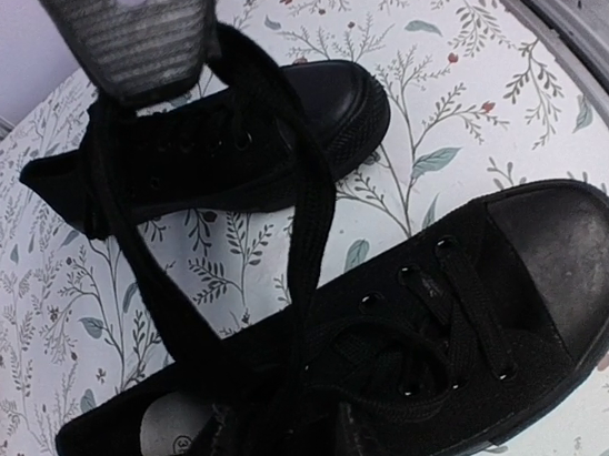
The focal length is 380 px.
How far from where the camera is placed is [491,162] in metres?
0.174

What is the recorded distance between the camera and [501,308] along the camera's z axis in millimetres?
111

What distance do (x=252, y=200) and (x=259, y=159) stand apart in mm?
26

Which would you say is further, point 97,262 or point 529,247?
point 97,262

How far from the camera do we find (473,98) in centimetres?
19.1

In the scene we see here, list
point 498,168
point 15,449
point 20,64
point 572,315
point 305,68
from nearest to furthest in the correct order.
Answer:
point 572,315
point 498,168
point 305,68
point 15,449
point 20,64

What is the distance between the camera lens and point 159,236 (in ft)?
0.796

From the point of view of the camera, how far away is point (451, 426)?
0.106m

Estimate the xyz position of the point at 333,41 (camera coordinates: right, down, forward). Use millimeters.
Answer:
(22, -135, 251)

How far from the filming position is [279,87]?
73 mm

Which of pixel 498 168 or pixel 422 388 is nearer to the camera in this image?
pixel 422 388

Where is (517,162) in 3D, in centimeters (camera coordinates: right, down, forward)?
(10.7, -3.3, 16.9)

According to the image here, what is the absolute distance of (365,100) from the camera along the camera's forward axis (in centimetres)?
17.1

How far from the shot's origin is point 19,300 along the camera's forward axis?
0.294m

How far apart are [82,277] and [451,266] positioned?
0.873 feet

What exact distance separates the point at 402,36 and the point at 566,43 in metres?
0.114

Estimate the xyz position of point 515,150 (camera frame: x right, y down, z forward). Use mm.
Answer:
(108, -40, 171)

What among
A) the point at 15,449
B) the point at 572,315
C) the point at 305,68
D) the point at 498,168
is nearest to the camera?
the point at 572,315

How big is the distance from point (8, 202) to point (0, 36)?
0.267m

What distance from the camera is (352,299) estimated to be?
5.17 inches

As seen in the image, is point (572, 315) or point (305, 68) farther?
point (305, 68)

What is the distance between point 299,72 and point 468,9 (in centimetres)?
13.7

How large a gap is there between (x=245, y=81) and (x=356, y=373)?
9.5 centimetres
